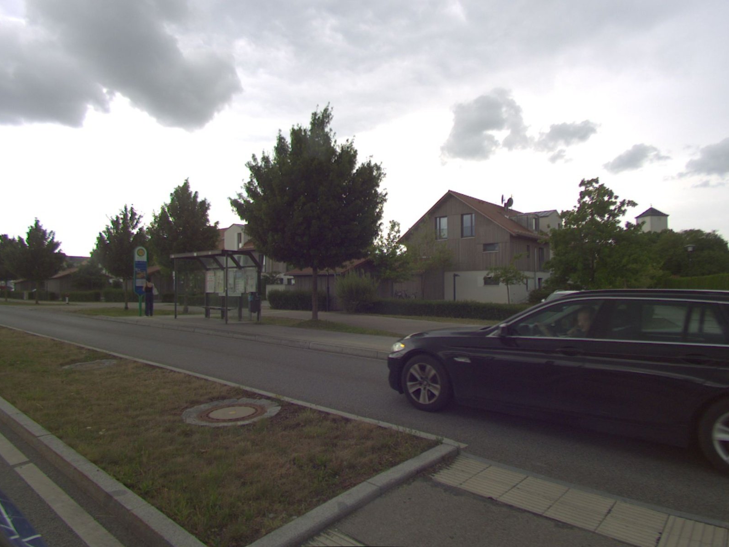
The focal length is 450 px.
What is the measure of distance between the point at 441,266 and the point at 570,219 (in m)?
25.6

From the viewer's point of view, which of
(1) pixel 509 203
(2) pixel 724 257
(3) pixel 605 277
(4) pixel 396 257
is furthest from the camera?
(1) pixel 509 203

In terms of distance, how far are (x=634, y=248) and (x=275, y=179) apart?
38.9ft

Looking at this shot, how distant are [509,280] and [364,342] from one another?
76.4ft

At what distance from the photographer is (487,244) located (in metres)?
39.9

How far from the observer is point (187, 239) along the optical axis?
2267 cm

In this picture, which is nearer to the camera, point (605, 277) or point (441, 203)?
point (605, 277)

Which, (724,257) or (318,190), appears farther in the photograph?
(724,257)

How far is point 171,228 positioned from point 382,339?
14.7m

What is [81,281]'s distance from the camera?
57.0 metres

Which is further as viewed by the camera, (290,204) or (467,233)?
(467,233)

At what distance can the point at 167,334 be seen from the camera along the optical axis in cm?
1388

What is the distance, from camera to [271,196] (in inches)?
603

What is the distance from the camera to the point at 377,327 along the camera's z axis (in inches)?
603

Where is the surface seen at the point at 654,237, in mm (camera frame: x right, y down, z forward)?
(9525, -1139, 15155)

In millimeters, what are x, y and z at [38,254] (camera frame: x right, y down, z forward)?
(-29072, -1685, 39846)

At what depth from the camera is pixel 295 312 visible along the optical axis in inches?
962

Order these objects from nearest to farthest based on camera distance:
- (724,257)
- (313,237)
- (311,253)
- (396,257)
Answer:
(313,237) → (311,253) → (396,257) → (724,257)

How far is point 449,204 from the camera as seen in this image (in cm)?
4225

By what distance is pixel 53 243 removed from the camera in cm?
4116

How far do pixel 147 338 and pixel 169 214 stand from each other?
38.2 feet

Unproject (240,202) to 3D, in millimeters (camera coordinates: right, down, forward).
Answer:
(-4031, -2243, 14686)

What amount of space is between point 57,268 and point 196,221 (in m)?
27.4
